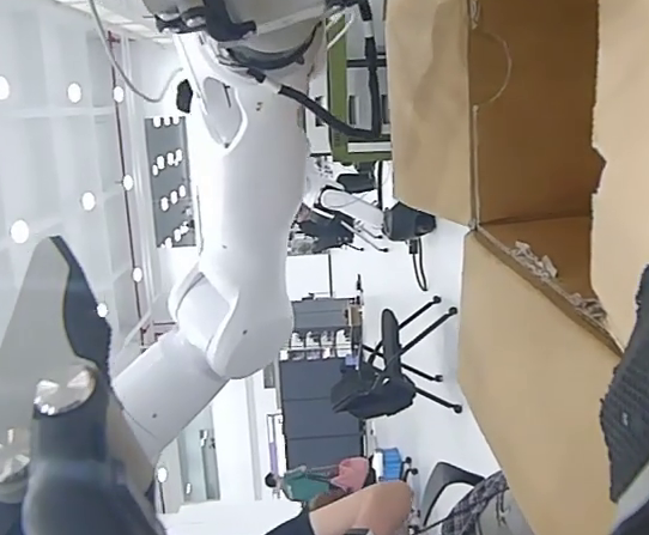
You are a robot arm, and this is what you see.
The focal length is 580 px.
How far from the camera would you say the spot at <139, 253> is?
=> 7.050 m from the camera.
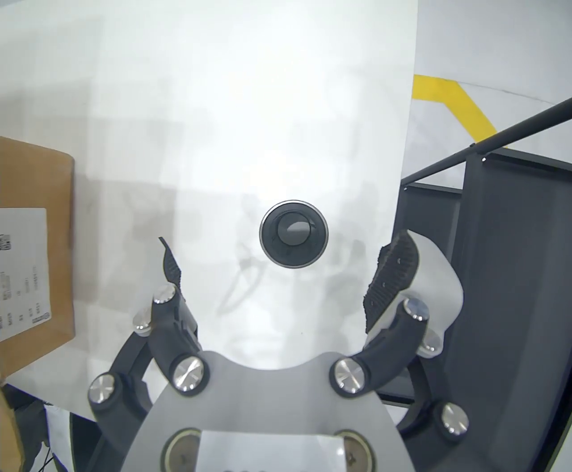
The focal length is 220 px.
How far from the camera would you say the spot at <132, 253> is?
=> 0.243 m from the camera.
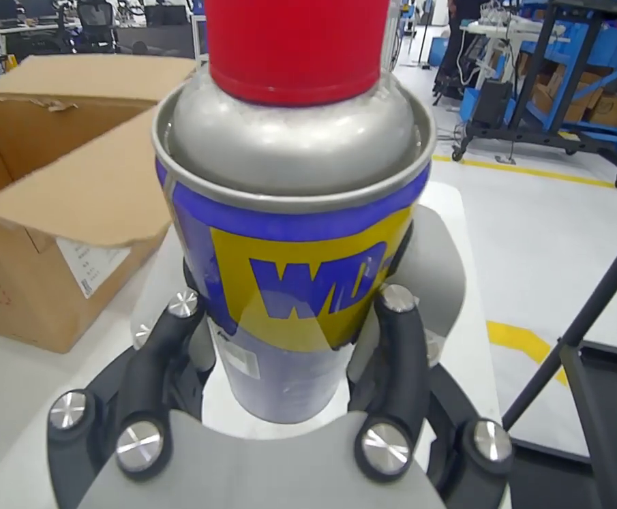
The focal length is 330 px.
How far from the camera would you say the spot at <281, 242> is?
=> 0.062 m from the camera.
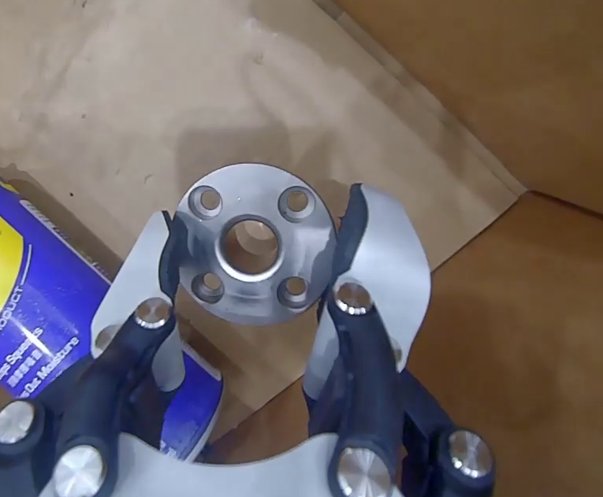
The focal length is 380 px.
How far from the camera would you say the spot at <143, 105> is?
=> 0.159 m from the camera.
